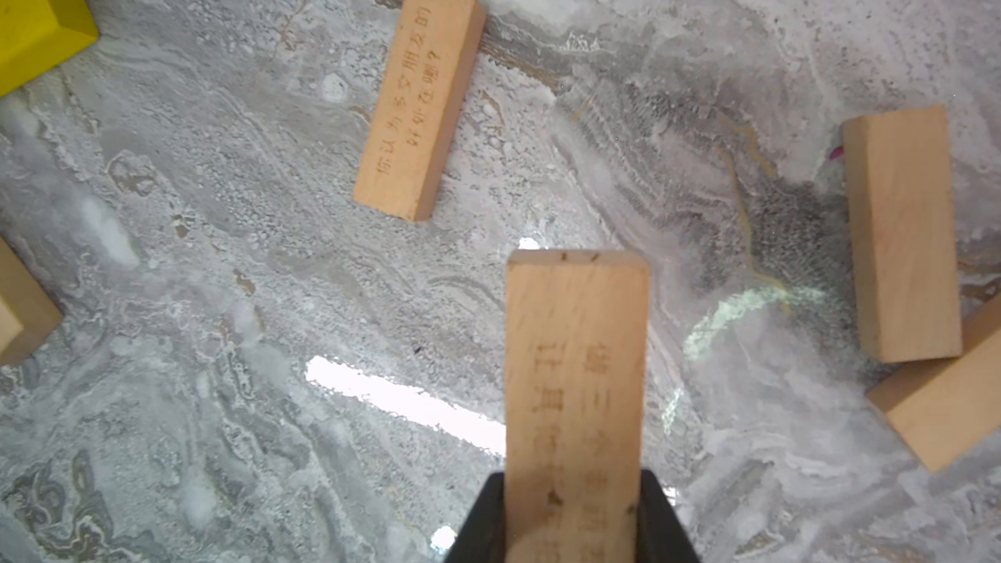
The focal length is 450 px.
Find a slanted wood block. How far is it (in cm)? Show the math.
Location: (442, 17)
Endpoints: (380, 90), (459, 111)
Apparent span = √((459 - 380)² + (111 - 90)²) = 82 px
Physical span ≈ 2.7 cm
Distance = focal length × physical span / apparent span = 450 × 2.7 / 82 = 14.8 cm
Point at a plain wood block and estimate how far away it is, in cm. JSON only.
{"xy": [897, 145], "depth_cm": 14.2}
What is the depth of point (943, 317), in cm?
14.4
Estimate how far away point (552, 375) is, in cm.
7.7
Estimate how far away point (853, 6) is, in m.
0.153
